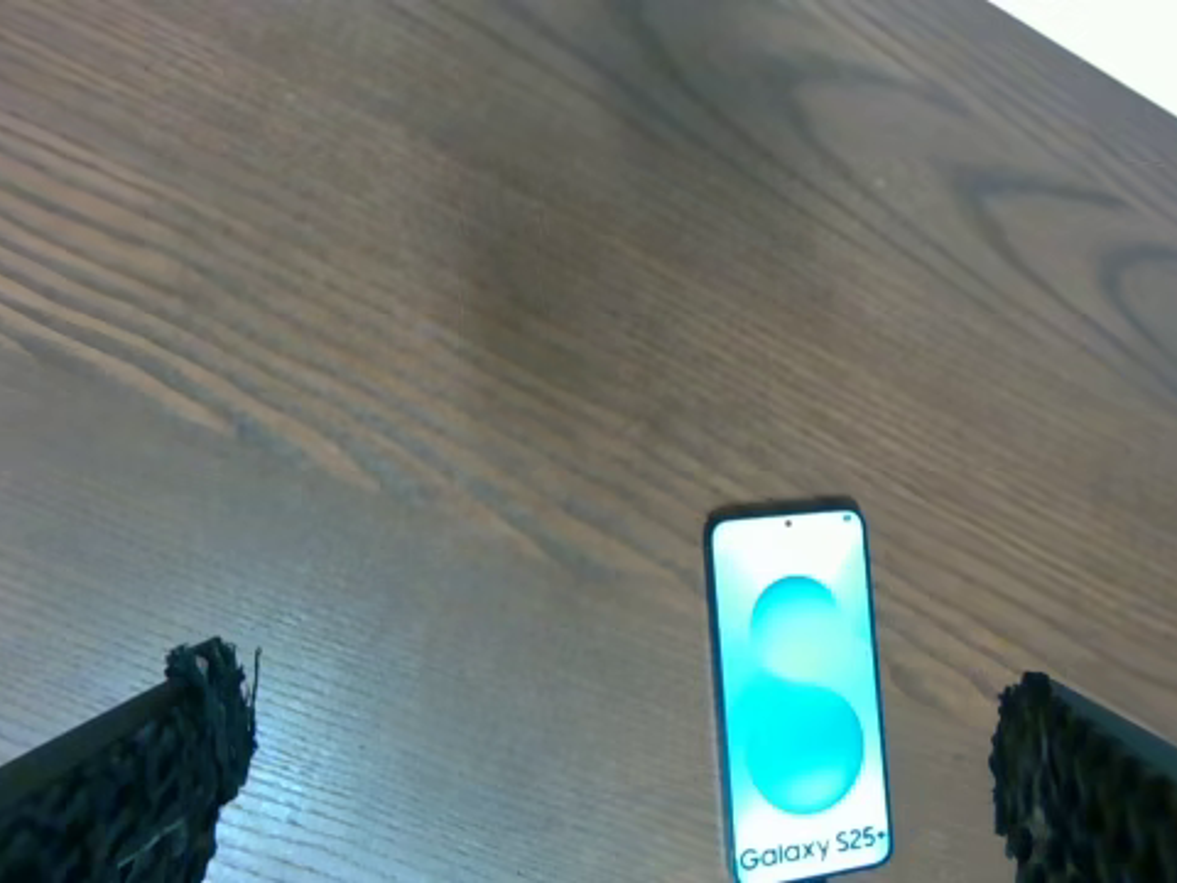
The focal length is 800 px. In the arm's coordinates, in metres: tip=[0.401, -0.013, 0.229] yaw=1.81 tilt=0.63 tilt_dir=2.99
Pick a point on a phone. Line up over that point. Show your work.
Phone: pixel (793, 611)
Spot straight below the gripper: (460, 595)
Gap right in the picture ≈ 0.142 m
Gap up in the picture ≈ -0.008 m
Picture right, in the arm's axes = (cos(yaw), sin(yaw)) = (cos(1.81), sin(1.81)) = (-0.237, 0.972)
Picture up, in the arm's axes = (-sin(yaw), cos(yaw)) = (-0.972, -0.237)
Move = gap right * picture right + gap up * picture up = 0.142 * (-0.237, 0.972) + (-0.008) * (-0.972, -0.237) = (-0.026, 0.140) m
New position = tip + move = (0.401, -0.013) + (-0.026, 0.140) = (0.375, 0.127) m
Length of the move = sqrt((-0.026)^2 + 0.140^2) = 0.142 m
Lined up to begin with (within 0.02 m)? 0.142 >= 0.02, so no
